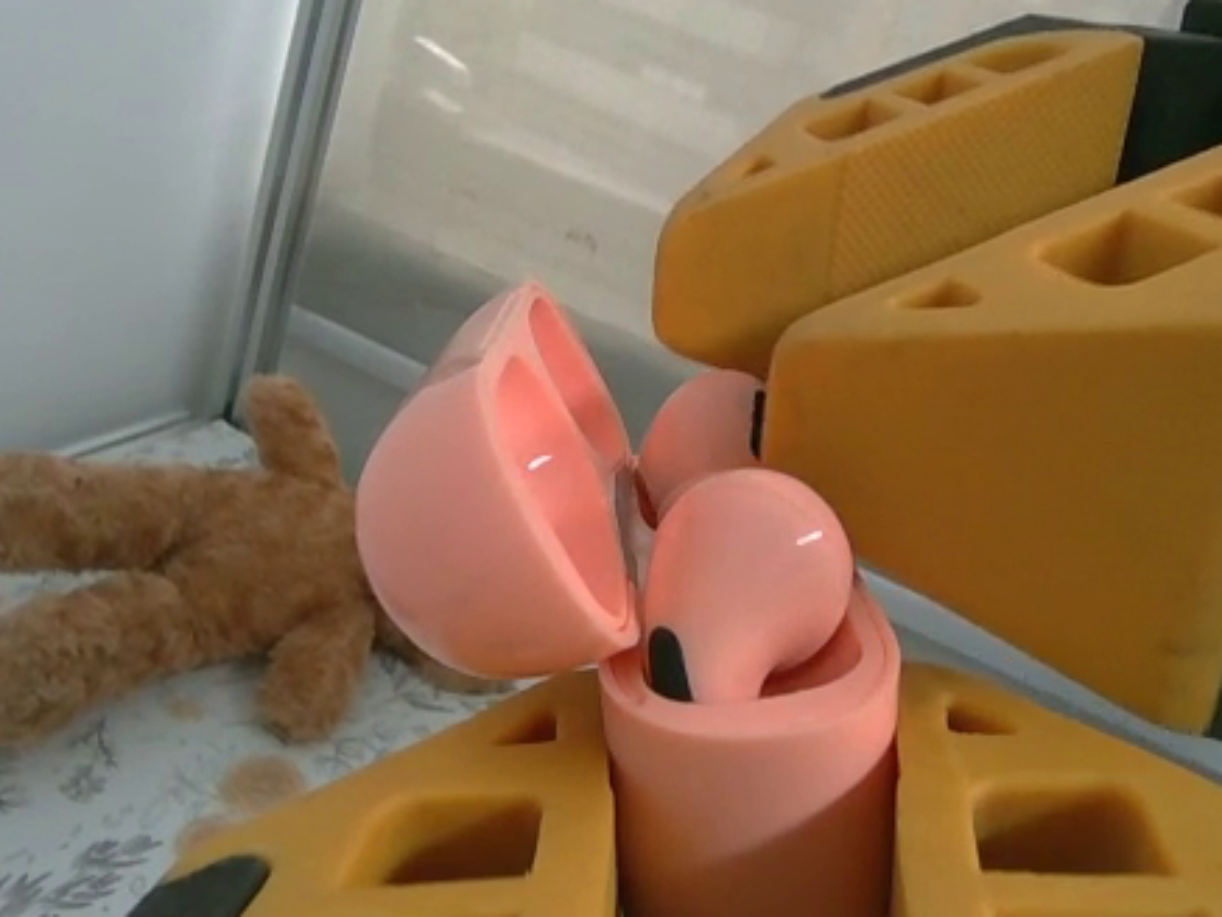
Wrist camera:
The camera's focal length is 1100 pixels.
The estimated depth of the seated earbud located at (753, 571) from the camera is 7.4cm.
The camera's distance to the coral charging case located at (493, 501) comes out to 6.7cm.
The physical width of the seated earbud located at (753, 571) comes out to 1.4cm.
